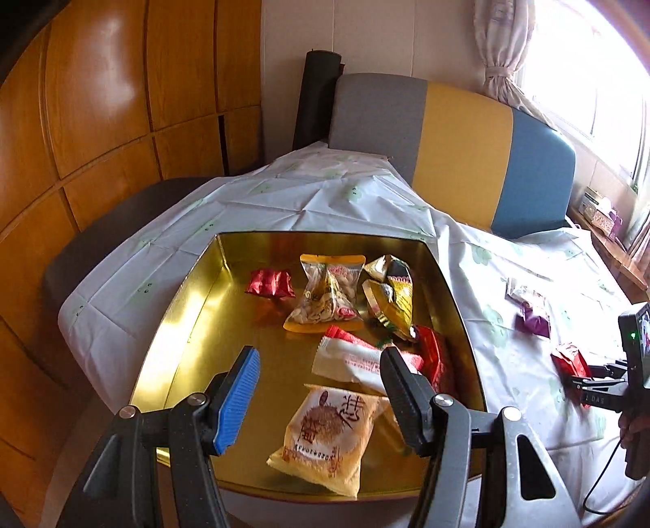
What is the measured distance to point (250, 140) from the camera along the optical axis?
1.17 metres

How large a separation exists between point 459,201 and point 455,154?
194 millimetres

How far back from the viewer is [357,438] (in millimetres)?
148

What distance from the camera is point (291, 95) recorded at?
1.07 m

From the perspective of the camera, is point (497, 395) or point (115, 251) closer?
point (497, 395)

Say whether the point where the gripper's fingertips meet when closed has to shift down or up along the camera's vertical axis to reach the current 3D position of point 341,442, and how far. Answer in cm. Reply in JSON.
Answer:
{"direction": "down", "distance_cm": 7.6}

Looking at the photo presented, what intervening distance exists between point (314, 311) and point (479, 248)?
31.8 centimetres

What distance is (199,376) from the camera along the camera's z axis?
0.699ft

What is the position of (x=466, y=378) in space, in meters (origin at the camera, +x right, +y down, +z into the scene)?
(0.125, 0.081, 0.175)

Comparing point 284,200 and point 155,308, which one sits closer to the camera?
point 155,308

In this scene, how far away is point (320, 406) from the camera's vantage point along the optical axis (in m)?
0.17

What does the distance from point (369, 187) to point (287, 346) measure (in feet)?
1.29

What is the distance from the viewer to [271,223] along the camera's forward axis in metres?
0.42

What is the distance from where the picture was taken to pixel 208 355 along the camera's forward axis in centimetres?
23.2

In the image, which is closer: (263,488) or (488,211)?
(263,488)

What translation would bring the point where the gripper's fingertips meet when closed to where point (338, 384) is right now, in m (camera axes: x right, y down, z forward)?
(0.017, 0.052, 0.072)

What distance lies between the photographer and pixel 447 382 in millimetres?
187

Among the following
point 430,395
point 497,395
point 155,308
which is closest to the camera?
point 430,395

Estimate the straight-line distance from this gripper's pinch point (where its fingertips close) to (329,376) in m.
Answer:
0.07

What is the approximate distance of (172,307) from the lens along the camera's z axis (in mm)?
216

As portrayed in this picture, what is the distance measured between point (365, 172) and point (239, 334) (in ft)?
1.85

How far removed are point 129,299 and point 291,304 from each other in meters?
0.24

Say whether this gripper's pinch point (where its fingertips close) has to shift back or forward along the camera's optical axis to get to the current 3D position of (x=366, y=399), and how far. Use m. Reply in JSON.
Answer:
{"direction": "forward", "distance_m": 0.035}

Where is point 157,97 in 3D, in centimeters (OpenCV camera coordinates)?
(-56.8, -65.3, 54.9)

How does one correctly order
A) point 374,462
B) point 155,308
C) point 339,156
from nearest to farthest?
point 374,462 < point 155,308 < point 339,156

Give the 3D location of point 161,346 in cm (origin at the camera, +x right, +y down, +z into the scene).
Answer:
(-14.6, 5.8, 19.3)

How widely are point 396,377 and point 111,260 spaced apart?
1.654ft
